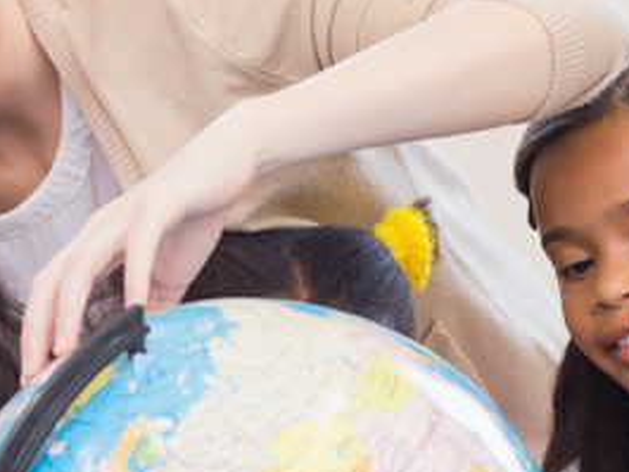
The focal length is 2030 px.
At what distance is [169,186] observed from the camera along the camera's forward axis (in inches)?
63.0

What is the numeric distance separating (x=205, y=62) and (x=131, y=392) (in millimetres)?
708

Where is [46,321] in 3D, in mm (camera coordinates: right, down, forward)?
(-204, 65, 1538)

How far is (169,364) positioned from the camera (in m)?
1.40

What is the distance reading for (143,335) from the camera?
4.67 feet

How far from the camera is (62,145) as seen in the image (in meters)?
2.12

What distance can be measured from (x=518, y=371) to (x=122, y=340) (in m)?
0.92

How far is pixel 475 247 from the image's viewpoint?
228 cm

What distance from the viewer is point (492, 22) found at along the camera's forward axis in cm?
181

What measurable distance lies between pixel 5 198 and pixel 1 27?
8.6 inches

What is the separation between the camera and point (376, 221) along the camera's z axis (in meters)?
2.11

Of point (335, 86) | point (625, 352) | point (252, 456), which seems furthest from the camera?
point (625, 352)

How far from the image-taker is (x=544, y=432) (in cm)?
235

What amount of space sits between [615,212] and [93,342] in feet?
2.69

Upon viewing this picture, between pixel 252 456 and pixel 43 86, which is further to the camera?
pixel 43 86

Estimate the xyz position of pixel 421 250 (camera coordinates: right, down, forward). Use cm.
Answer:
(10, 1, 199)

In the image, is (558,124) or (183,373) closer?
(183,373)

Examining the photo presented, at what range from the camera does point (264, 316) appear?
4.82 ft

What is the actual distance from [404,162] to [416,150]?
6 cm

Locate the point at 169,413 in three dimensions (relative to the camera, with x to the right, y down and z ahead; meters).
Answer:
(-0.10, 0.12, 1.36)

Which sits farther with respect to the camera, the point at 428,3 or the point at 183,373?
the point at 428,3

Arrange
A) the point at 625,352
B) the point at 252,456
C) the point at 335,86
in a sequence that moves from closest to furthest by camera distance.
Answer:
the point at 252,456, the point at 335,86, the point at 625,352

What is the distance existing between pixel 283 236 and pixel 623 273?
13.5 inches
